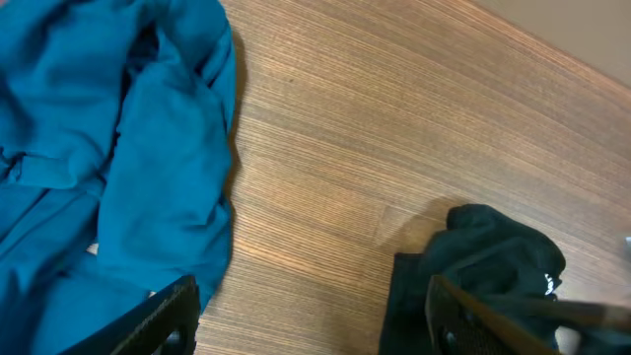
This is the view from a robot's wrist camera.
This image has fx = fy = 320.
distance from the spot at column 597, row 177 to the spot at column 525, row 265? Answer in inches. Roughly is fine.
8 inches
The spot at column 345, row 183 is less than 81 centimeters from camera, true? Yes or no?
yes
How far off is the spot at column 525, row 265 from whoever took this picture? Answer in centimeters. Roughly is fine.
32 centimeters
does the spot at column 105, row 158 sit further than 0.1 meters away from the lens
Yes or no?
yes
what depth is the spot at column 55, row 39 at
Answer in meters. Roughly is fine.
0.22 meters
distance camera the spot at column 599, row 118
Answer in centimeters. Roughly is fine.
43 centimeters
